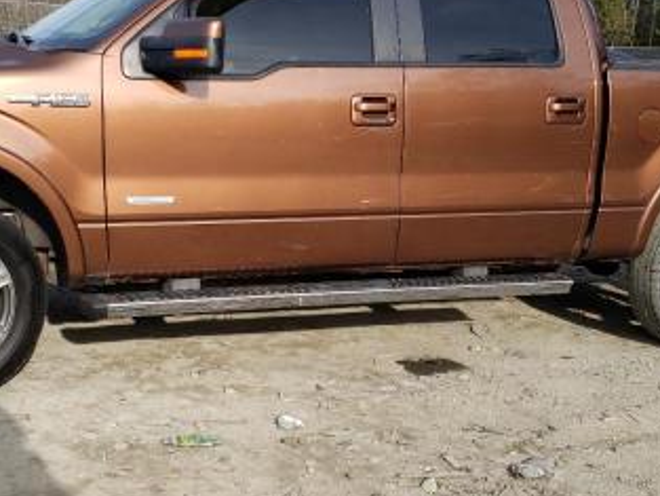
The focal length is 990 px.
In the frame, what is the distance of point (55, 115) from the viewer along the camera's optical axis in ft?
13.2

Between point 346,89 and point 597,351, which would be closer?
point 346,89

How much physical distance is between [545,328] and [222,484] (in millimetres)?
2799

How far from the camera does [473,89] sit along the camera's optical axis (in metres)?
4.68

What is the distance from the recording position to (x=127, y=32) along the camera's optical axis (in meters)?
4.15

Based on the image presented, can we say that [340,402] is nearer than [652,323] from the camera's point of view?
Yes

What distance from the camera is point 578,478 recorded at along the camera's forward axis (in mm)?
3658

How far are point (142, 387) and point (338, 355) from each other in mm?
1051

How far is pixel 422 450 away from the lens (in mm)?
3817

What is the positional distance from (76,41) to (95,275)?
103 centimetres

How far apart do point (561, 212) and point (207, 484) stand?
2398mm

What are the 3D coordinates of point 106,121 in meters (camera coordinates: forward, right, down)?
(4.08, -0.93, -0.53)

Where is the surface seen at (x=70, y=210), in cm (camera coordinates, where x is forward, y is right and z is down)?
(410, -109, -16)

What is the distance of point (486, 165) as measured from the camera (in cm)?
475

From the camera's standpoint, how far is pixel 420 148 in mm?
4606

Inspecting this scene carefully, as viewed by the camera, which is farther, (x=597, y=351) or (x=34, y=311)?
(x=597, y=351)

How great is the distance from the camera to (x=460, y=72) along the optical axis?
467 cm

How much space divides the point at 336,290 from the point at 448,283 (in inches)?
24.4

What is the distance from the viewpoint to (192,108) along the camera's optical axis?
165 inches

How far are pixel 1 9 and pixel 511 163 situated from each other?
32.3 metres

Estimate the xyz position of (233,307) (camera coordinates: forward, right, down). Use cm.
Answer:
(429, -42, 26)
